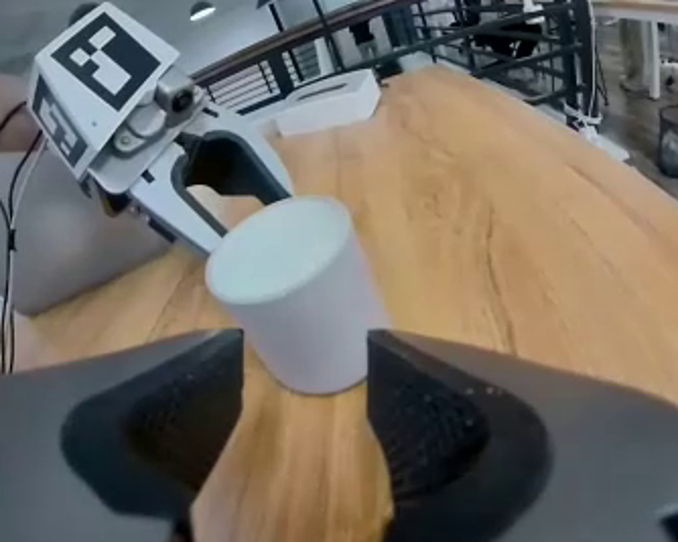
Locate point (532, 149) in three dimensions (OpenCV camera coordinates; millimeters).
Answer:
(214, -118, 288)

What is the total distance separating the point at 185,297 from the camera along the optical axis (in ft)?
1.008

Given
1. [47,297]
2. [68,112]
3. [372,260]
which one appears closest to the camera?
[68,112]

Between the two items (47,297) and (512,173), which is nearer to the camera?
(512,173)

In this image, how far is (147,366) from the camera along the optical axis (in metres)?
0.066

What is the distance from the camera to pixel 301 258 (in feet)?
0.428

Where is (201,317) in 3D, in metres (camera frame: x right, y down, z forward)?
(-0.126, 0.048, 0.278)

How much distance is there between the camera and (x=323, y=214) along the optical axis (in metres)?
0.140

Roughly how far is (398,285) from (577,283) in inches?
4.80

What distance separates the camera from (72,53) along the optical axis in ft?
0.330

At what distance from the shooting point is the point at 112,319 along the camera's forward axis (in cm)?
31.7

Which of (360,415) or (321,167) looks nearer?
(360,415)

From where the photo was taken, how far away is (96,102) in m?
0.117

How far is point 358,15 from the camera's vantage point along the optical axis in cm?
84.7

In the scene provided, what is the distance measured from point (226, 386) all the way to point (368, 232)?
0.716ft

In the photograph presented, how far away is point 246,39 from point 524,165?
23.051 feet

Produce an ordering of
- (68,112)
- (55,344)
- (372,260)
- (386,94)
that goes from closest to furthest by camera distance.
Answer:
(68,112) → (372,260) → (55,344) → (386,94)

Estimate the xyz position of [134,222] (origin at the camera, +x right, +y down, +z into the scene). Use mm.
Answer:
(-263, -50, 342)

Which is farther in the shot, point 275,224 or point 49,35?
point 49,35

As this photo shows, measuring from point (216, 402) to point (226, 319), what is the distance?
0.188m

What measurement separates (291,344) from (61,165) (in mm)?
354

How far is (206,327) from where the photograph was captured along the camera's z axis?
26.7cm

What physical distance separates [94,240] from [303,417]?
0.355m
